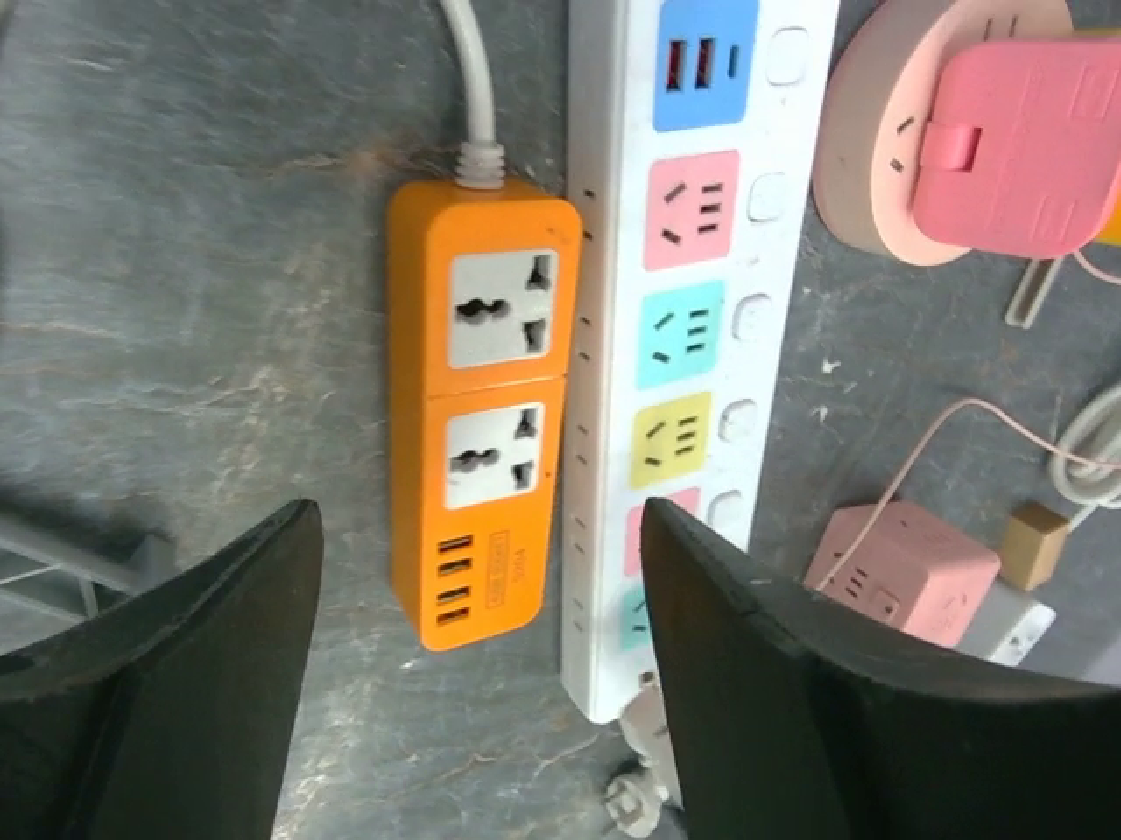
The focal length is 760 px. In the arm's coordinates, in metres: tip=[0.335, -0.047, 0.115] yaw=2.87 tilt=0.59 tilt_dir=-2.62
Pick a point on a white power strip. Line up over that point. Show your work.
White power strip: at (696, 70)
Where the gripper would land: (334, 341)
Gap right in the image ≈ 0.103 m
Gap up in the image ≈ 0.075 m
Image right, in the arm's axes = (cos(yaw), sin(yaw)) = (cos(2.87), sin(2.87)) = (-0.963, 0.268)
Image up, in the arm's axes = (-sin(yaw), cos(yaw)) = (-0.268, -0.963)
Move = gap right × image right + gap up × image up = 0.103 × (-0.963, 0.268) + 0.075 × (-0.268, -0.963) = (-0.119, -0.045) m
Target = tip + move = (0.335, -0.047) + (-0.119, -0.045) = (0.216, -0.092) m
Length of the move = √((-0.119)² + (-0.045)²) = 0.127 m
Lined up before moving (within 0.02 m)? 0.127 ≥ 0.02, so no
